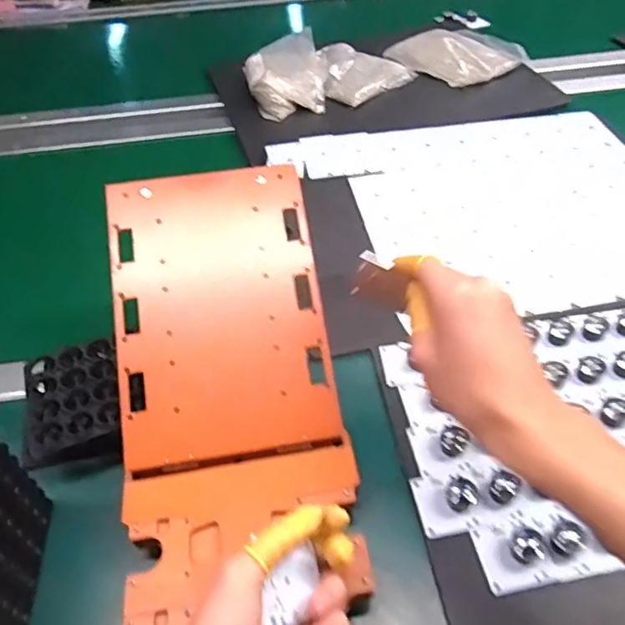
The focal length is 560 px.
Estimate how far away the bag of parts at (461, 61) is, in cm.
92.2
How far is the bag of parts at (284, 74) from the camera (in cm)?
85.8
